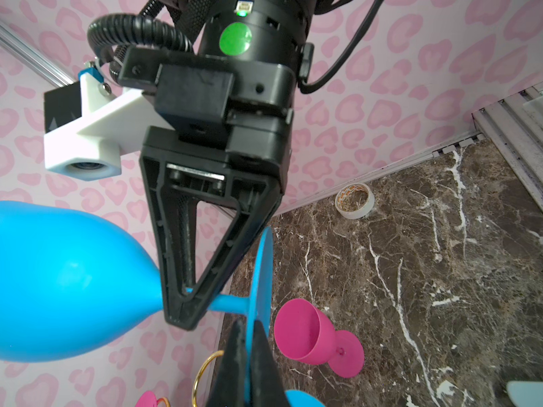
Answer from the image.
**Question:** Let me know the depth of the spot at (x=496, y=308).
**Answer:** The spot at (x=496, y=308) sits about 38 centimeters away.

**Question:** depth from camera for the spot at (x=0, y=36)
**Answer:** It's roughly 45 centimeters from the lens.

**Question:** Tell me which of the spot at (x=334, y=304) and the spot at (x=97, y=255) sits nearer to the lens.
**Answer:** The spot at (x=97, y=255) is closer.

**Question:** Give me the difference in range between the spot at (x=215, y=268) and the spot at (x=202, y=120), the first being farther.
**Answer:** Just about 3 centimeters.

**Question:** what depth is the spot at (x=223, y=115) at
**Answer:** About 7 centimeters from the camera.

